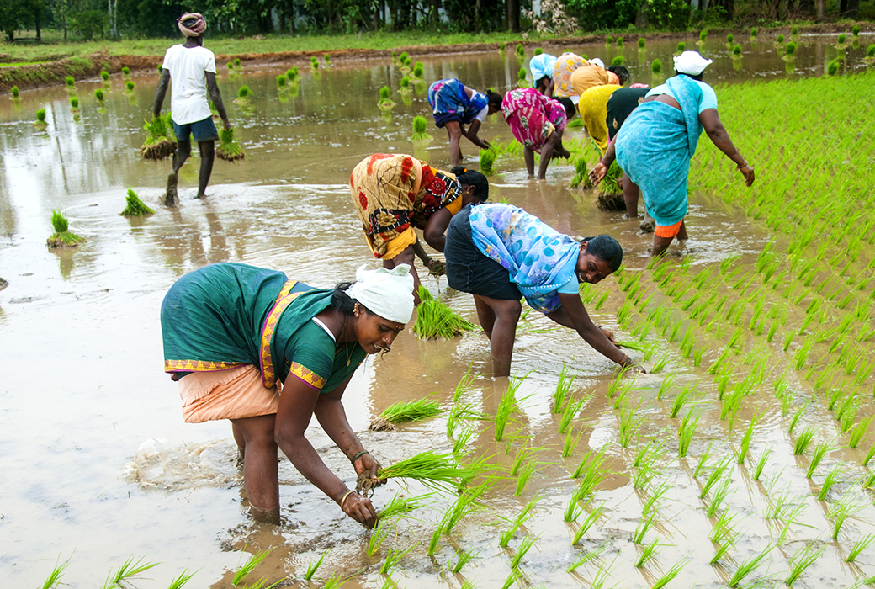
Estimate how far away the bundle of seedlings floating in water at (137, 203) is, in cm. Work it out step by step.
Edge pixels: (120, 212), (154, 212)
Actual size ≈ 31.6 cm
Size in the image = 154 - 120 = 34 px
Focal length ≈ 740 px
Distance from the camera = focal length × actual size / size in the image = 740 × 31.6 / 34 = 687.8 cm
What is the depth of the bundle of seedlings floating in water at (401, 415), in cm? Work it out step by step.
Edge pixels: (369, 425), (438, 402)
Actual size ≈ 32.8 cm
Size in the image = √((438 - 369)² + (425 - 402)²) = 73 px
Distance from the camera = focal length × actual size / size in the image = 740 × 32.8 / 73 = 332.5 cm
